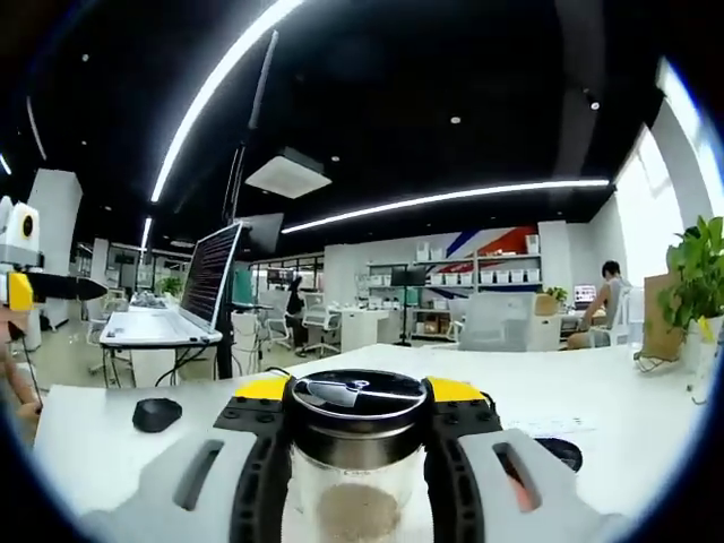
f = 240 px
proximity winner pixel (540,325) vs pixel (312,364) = Pixel (312,364)
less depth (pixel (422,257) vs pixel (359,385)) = Pixel (359,385)
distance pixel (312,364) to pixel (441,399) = 66 centimeters
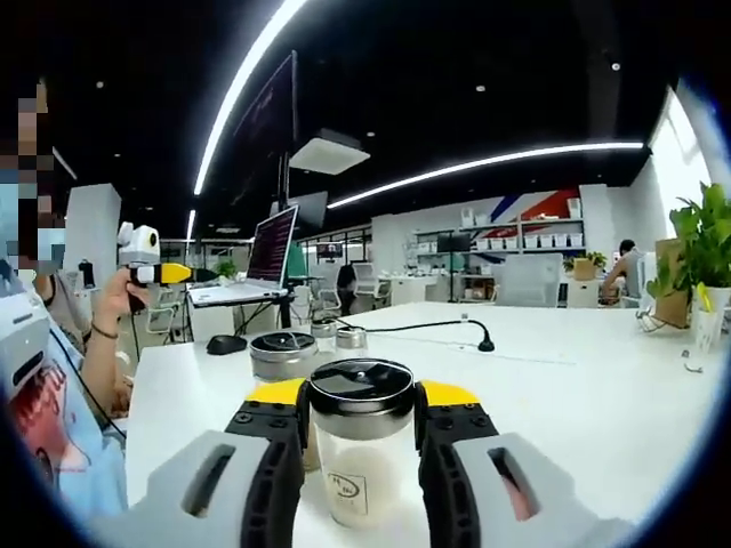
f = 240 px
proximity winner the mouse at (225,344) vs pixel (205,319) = The mouse at (225,344)
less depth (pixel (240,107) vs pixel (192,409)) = Pixel (192,409)
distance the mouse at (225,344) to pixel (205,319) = 153 centimeters
